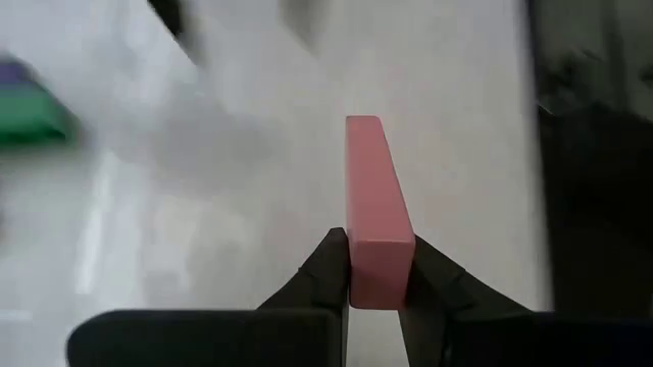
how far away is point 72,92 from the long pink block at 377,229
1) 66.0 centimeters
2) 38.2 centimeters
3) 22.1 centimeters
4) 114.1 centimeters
3)
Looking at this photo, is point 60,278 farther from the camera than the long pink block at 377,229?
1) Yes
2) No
1)
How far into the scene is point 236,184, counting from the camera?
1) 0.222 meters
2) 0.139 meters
1)
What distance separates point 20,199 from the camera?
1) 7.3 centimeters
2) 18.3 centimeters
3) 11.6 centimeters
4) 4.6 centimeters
2)
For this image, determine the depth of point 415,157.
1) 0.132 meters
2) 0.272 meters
2)
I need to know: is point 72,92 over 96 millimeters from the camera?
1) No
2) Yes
2)
